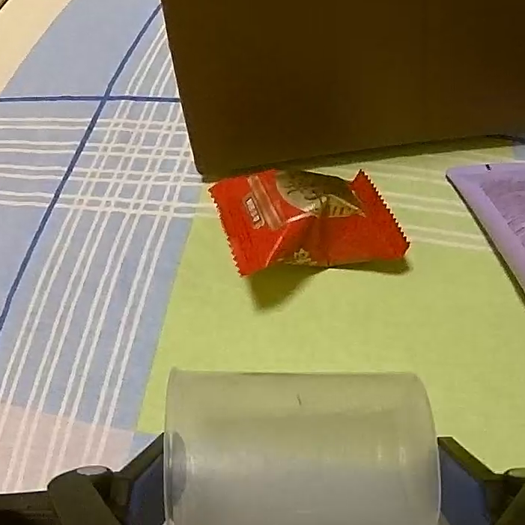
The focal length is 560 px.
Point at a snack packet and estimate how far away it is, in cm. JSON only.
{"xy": [308, 222], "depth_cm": 19.7}
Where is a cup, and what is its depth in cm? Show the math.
Location: (297, 460)
Edges: (164, 465), (439, 469)
Span in pixels = sqrt((439 - 164)**2 + (469 - 465)**2) = 275 px
Actual span ~ 6.2 cm
Depth = focal length * actual span / span in pixels = 560 * 6.2 / 275 = 12.6 cm
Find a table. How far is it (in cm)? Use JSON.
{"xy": [39, 225], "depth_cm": 23.2}
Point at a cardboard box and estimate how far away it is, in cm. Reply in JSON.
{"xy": [457, 53], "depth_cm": 20.1}
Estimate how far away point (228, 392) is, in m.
0.128
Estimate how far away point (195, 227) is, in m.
0.231
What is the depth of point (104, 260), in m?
0.224
